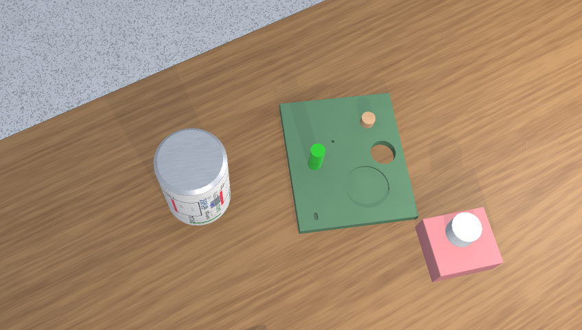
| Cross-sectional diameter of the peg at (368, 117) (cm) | 1.7 cm |
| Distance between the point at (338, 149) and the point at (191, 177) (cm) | 20.5 cm |
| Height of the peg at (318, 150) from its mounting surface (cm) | 3.9 cm |
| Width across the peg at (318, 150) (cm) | 1.7 cm |
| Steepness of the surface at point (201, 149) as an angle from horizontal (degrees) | 0° |
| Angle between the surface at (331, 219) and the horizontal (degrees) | 0° |
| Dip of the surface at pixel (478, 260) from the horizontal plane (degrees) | 0° |
